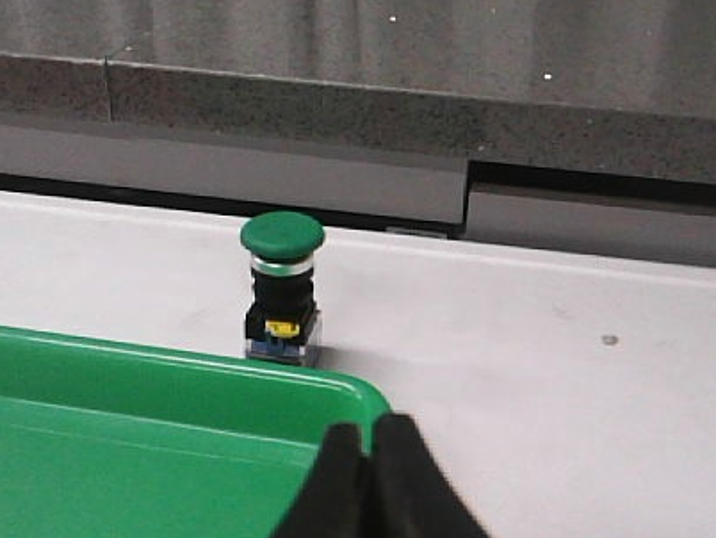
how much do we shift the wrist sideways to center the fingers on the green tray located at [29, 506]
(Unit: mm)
Roughly 134 mm to the left for the green tray located at [29, 506].

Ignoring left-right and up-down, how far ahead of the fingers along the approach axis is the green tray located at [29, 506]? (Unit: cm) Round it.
About 19 cm, forward only.

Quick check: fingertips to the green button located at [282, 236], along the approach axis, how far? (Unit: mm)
Roughly 269 mm.

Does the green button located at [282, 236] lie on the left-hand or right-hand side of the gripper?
Left, as far as I can tell.

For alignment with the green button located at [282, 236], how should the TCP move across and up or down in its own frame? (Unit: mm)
The in-plane displacement from the gripper axis to the green button located at [282, 236] amounts to 40 mm to the left and 62 mm down.

